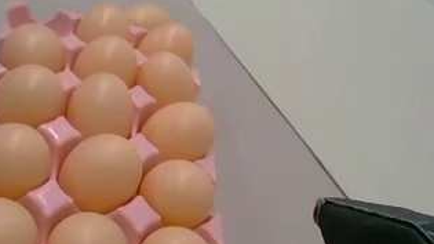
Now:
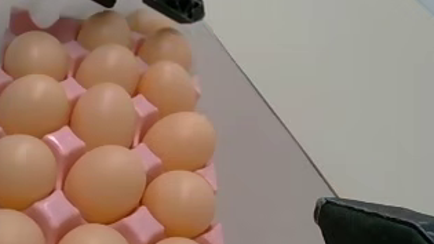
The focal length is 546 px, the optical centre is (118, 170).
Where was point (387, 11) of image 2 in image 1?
[391, 8]
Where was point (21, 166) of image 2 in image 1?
[14, 154]
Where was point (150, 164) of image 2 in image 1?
[147, 154]
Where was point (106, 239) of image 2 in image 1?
[101, 228]
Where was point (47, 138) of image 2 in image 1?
[42, 128]
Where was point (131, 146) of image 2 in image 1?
[129, 136]
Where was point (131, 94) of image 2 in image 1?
[129, 85]
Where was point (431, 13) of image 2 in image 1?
out of view
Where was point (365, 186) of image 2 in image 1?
[369, 180]
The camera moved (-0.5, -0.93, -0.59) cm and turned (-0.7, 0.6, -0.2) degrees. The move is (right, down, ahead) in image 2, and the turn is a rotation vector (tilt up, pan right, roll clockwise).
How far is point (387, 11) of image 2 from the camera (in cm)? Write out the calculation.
Same point in image 1: (391, 8)
Lens distortion: small
Without the rotation = (391, 8) rotated by (0.7, -0.6, 0.2) degrees = (385, 3)
Disparity in y = 3 - 11 = -8 px, too small to triangulate
Estimated depth ≈ 64.4 cm
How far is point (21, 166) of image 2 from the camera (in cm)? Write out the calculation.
Same point in image 1: (14, 154)
Lens distortion: small
Without the rotation = (14, 154) rotated by (0.7, -0.6, 0.2) degrees = (8, 147)
Disparity in y = 147 - 166 = -19 px
Pixels from centre = 147 - 170 = -23 px
Depth = (focal length × move down - pixels from centre × move ahead) / disparity = (546 × (-0.93) - (-23) × (-0.59)) / (-19) = (-507.78 - 13.57) / (-19) = -521.35 / (-19) = 27.4 cm
